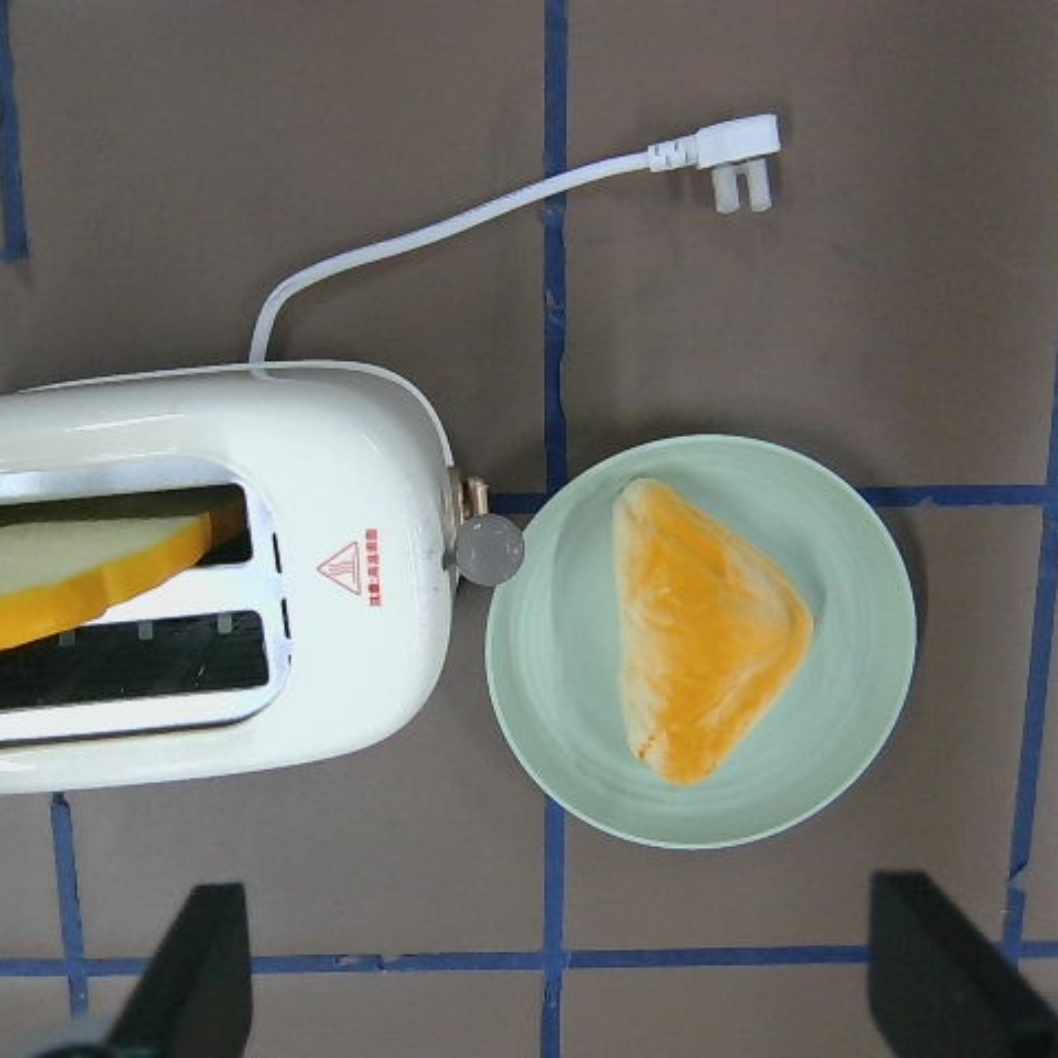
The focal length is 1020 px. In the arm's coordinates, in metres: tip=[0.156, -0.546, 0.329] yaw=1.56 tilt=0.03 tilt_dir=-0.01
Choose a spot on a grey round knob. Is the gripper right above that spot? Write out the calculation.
Grey round knob: at (488, 552)
Going straight down, the gripper lands at: (503, 570)
Offset right in the picture ≈ -0.008 m
Offset up in the picture ≈ 0.028 m
Picture right, in the arm's axes = (cos(yaw), sin(yaw)) = (cos(1.56), sin(1.56)) = (0.011, 1.000)
Picture up, in the arm's axes = (-sin(yaw), cos(yaw)) = (-1.000, 0.011)
Move = offset right * picture right + offset up * picture up = -0.008 * (0.011, 1.000) + 0.028 * (-1.000, 0.011) = (-0.028, -0.008) m
New position = tip + move = (0.156, -0.546) + (-0.028, -0.008) = (0.128, -0.554) m
Distance to move = sqrt((-0.028)^2 + (-0.008)^2) = 0.029 m
Lined up (within 0.02 m)? 0.029 >= 0.02, so no
